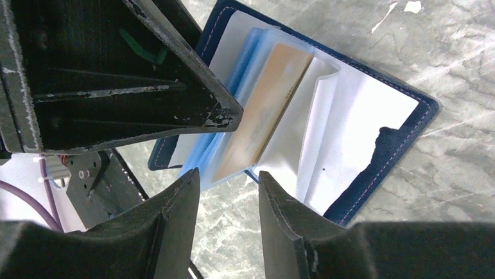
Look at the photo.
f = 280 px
where is the tan credit card relative to the camera? answer as x, y, z in mm, using x right, y down, z forward.
=> (27, -43, 147)
